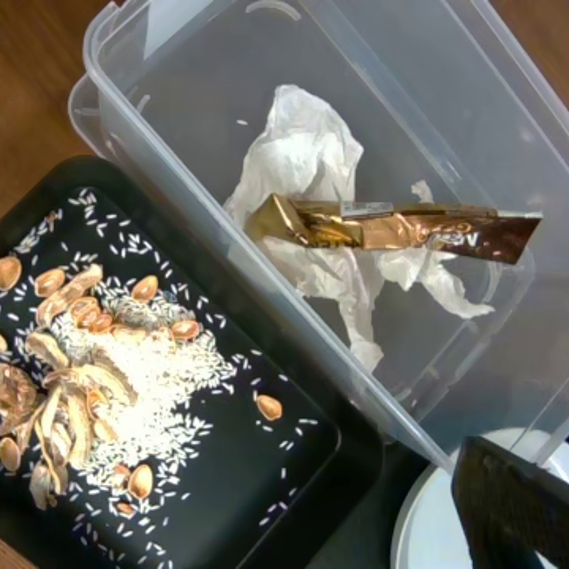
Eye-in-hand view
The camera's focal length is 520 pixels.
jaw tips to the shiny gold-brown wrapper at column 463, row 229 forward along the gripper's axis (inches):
8.3
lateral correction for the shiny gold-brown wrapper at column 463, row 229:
right
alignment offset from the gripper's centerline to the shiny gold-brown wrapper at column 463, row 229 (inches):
5.8 to the right, 1.2 down
